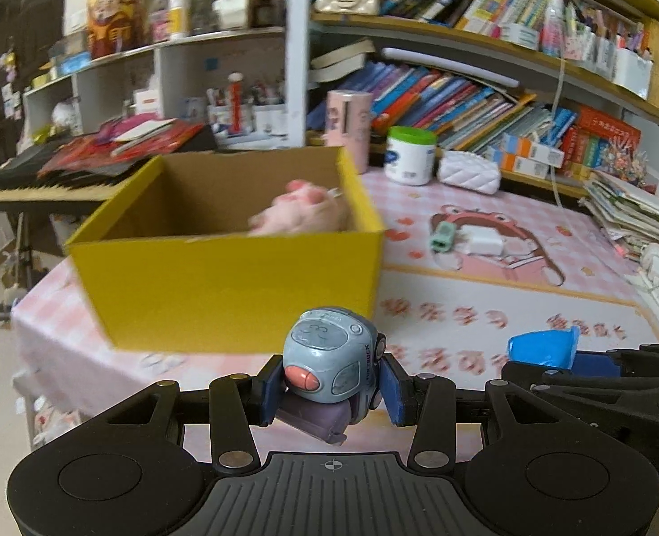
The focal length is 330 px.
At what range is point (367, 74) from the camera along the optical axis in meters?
0.671

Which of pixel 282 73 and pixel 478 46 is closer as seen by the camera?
pixel 478 46

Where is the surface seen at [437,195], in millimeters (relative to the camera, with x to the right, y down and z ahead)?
(201, -136, 592)

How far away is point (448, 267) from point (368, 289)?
0.199 m

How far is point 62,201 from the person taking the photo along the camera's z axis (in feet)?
1.794

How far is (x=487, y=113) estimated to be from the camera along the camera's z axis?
65.2cm

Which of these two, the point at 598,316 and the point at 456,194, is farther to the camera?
the point at 456,194

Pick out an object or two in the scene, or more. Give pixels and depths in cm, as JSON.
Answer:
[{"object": "green lid", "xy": [413, 136], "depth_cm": 56.6}, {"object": "yellow box", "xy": [227, 294], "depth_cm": 23.6}, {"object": "white charger", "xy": [479, 243], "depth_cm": 41.7}, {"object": "toy car", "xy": [329, 357], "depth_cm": 12.6}, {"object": "pink checked mat", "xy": [504, 312], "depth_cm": 33.6}, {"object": "pink tumbler", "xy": [348, 129], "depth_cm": 58.6}]

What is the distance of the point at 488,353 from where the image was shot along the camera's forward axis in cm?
28.8

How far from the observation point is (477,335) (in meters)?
0.307

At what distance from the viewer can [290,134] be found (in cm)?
69.6

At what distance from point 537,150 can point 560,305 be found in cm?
44.7

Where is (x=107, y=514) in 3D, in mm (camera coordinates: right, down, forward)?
(-39, 42, 36)

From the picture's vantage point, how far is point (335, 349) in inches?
5.02

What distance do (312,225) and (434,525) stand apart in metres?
0.333

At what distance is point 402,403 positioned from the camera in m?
0.100

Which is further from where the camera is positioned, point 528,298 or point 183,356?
point 528,298

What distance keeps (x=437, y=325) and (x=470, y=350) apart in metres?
0.043
